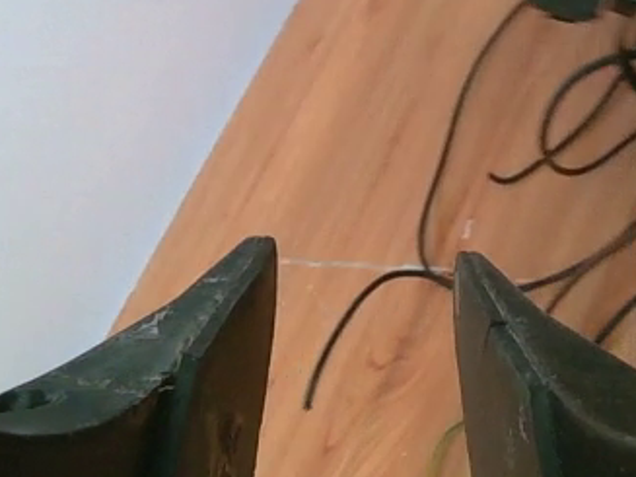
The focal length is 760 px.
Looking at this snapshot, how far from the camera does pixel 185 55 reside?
0.640m

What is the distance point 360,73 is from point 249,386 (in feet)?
1.261

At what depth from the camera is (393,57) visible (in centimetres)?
45.8

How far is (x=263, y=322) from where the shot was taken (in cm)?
13.9

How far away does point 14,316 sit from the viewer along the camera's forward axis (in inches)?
23.94

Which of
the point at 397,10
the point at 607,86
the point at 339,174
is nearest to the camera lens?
the point at 607,86

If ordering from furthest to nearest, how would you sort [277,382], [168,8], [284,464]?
[168,8] > [277,382] > [284,464]

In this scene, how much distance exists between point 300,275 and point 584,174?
182 mm

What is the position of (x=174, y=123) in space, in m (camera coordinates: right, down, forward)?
(-0.121, -0.098, 0.643)

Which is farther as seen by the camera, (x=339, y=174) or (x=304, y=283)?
(x=339, y=174)

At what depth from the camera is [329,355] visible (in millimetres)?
366

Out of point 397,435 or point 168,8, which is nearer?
point 397,435

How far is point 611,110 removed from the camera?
0.291 m

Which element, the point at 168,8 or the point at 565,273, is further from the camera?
the point at 168,8

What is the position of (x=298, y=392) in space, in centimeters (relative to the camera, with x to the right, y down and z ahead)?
(-0.9, 7.3, 37.3)

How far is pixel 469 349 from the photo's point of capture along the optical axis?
12.0cm

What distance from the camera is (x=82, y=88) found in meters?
0.606

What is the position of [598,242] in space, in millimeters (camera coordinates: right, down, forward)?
(100, 1, 267)

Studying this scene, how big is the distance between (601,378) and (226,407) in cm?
4.9

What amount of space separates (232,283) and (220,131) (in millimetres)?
555

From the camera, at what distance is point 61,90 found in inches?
23.59

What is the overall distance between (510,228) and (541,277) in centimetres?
3.2

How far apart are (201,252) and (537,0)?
1.461 feet
